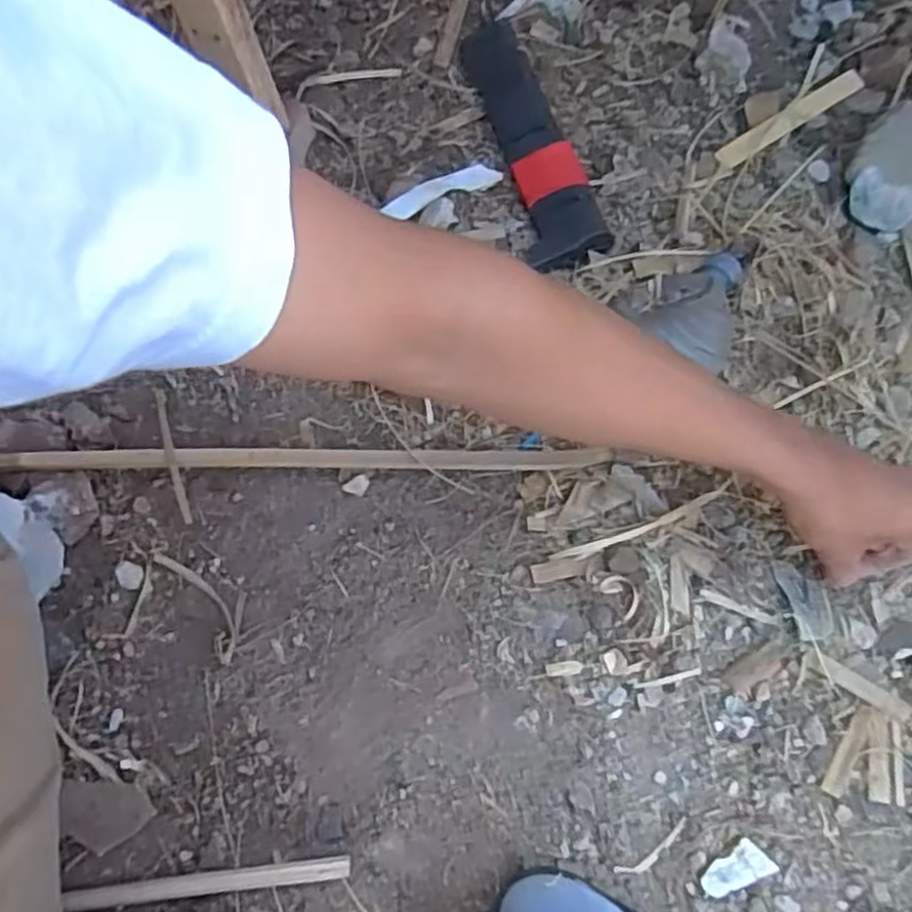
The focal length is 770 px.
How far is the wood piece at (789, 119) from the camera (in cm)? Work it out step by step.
Edge pixels: (717, 163), (859, 75)
Actual size ≈ 16.4 cm
Apparent size = sqrt((859 - 717)^2 + (163 - 75)^2) = 167 px
Depth = focal length * actual size / apparent size = 770 * 16.4 / 167 = 75.6 cm
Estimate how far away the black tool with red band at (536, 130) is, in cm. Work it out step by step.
Edge pixels: (477, 28), (577, 263)
Actual size ≈ 23.9 cm
Apparent size = sqrt((577 - 477)^2 + (263 - 28)^2) = 255 px
Depth = focal length * actual size / apparent size = 770 * 23.9 / 255 = 72.2 cm
